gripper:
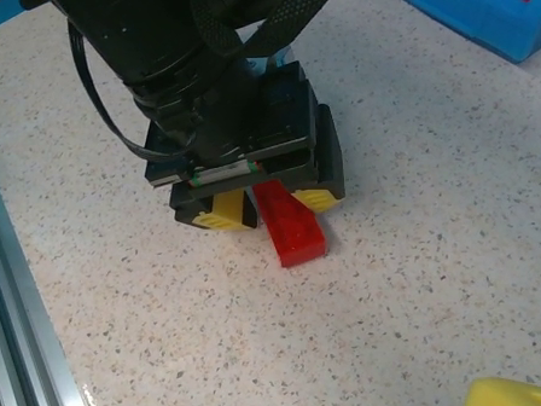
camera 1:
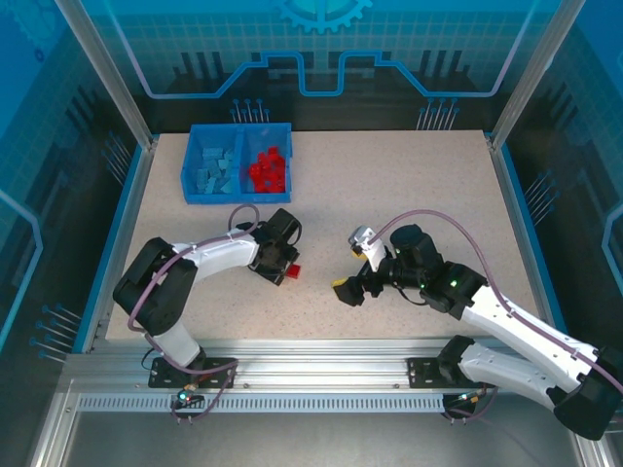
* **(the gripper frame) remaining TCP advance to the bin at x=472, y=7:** 32.1 centimeters
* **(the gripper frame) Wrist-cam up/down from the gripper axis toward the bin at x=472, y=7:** up
